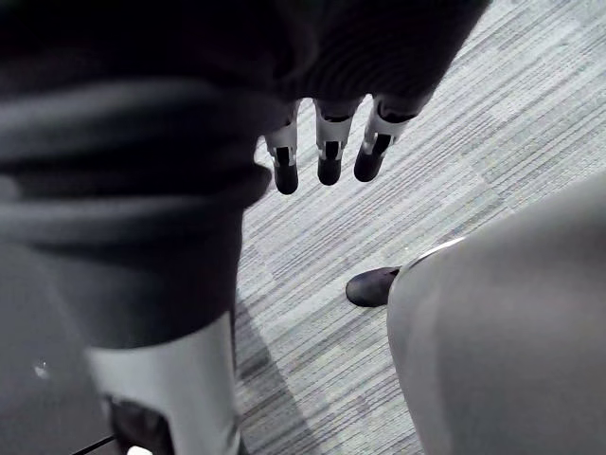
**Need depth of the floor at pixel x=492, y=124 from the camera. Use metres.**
Around 0.592 metres

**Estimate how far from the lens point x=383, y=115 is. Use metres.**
Around 0.141 metres

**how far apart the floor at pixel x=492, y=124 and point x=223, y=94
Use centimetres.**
Around 71.0 centimetres

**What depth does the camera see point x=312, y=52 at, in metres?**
Around 0.073 metres

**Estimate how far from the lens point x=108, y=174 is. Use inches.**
Around 2.5 inches

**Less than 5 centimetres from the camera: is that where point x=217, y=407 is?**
No

